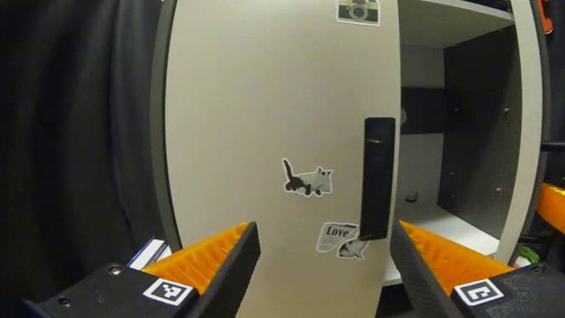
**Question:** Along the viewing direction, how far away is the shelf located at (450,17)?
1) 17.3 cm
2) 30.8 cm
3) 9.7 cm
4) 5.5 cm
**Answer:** 2

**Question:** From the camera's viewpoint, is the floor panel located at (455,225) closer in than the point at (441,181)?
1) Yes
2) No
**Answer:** 1

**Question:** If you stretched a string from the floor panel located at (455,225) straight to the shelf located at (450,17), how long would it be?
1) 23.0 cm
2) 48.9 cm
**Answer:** 2

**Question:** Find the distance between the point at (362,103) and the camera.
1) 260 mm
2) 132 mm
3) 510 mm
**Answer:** 1

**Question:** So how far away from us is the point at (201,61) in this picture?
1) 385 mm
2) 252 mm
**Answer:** 2

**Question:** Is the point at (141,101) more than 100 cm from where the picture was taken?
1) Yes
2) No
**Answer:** 2

